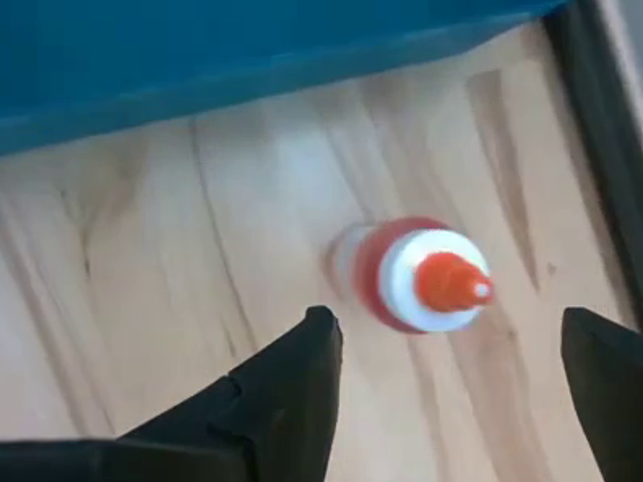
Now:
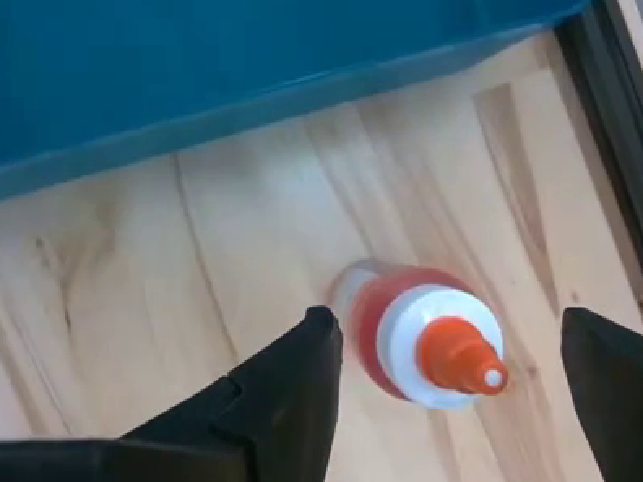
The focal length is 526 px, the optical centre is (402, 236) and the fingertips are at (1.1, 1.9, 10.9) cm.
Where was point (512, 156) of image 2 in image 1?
[500, 140]
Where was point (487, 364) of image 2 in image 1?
[476, 280]
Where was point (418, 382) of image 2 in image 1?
[414, 307]
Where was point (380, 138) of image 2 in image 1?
[380, 115]
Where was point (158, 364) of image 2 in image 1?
[169, 309]
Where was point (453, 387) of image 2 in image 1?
[447, 307]
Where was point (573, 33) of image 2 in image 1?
[560, 24]
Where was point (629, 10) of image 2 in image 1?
[611, 10]
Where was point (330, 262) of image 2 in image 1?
[330, 222]
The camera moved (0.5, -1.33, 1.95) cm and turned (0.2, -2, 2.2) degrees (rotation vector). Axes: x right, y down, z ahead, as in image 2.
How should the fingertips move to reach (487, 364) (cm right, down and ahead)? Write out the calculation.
In image 1: (476, 280)
Lens distortion: small
Corrected for the turn = (476, 280) rotated by (-0.2, 2, -2.2) degrees = (497, 279)
Shift in y = 279 - 364 = -85 px
Pixels from centre = 279 - 236 = 43 px
Depth = (focal length · move down - pixels from centre · move ahead) / shift = (526 · (-1.33) - 43 · 1.95) / (-85) = (-699.58 - 83.85) / (-85) = -783.43 / (-85) = 9.2 cm
Right of the camera = (x - centre x) · depth / focal length = (487 - 402) · 9.2 / 526 = 1.5 cm
Down from the camera = (y - centre y) · depth / focal length = (364 - 236) · 9.2 / 526 = 2.2 cm
From the fingertips = (right, down, depth) - fingertips = (1.5, 2.2, 9.2) - (1.1, 1.9, 10.9) = (0.4, 0.3, -1.7) cm
Would the fingertips close on that exact spot? yes
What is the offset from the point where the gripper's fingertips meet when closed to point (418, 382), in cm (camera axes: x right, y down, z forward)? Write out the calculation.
In image 1: (414, 307)
Lens distortion: small
Corrected for the turn = (414, 307) rotated by (-0.2, 2, -2.2) degrees = (435, 308)
Shift in y = 308 - 382 = -74 px
Pixels from centre = 308 - 236 = 72 px
Depth = (focal length · move down - pixels from centre · move ahead) / shift = (526 · (-1.33) - 72 · 1.95) / (-74) = (-699.58 - 140.4) / (-74) = -839.98 / (-74) = 11.4 cm
Right of the camera = (x - centre x) · depth / focal length = (418 - 402) · 11.4 / 526 = 0.3 cm
Down from the camera = (y - centre y) · depth / focal length = (382 - 236) · 11.4 / 526 = 3.2 cm
From the fingertips = (right, down, depth) - fingertips = (0.3, 3.2, 11.4) - (1.1, 1.9, 10.9) = (-0.8, 1.3, 0.5) cm
Would the fingertips close on that exact spot? maybe
